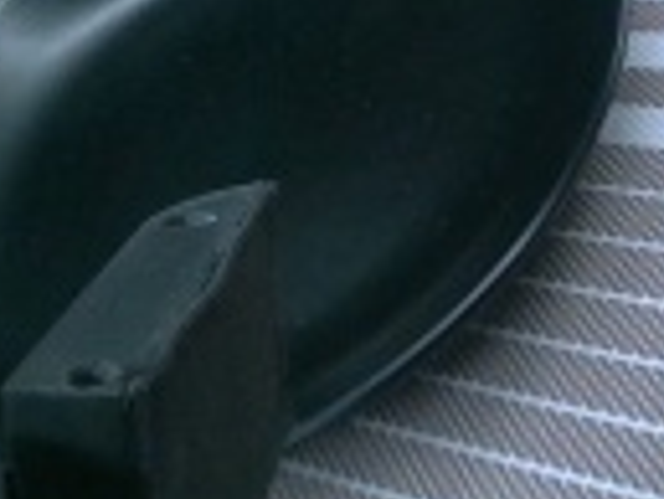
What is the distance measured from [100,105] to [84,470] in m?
0.261

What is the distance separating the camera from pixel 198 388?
82 millimetres

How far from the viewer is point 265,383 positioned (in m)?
0.097

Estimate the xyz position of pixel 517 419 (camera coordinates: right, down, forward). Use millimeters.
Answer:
(36, 33, 214)

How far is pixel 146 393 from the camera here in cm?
7.3

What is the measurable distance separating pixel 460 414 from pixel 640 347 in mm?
38

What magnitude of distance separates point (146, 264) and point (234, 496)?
0.019m

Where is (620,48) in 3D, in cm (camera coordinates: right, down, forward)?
(5.8, -4.0, 21.6)

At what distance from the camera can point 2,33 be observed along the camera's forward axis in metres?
0.342

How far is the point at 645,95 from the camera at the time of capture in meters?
0.245

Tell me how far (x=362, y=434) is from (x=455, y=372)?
2.2 centimetres

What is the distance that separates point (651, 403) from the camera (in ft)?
0.662

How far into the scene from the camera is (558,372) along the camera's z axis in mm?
215

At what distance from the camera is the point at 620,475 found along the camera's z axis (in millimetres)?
197

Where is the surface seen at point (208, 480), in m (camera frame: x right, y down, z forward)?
(-0.008, 0.017, 0.084)

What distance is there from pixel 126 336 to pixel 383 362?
0.452ft

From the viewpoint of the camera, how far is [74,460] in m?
0.074

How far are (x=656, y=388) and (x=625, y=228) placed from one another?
0.126 ft
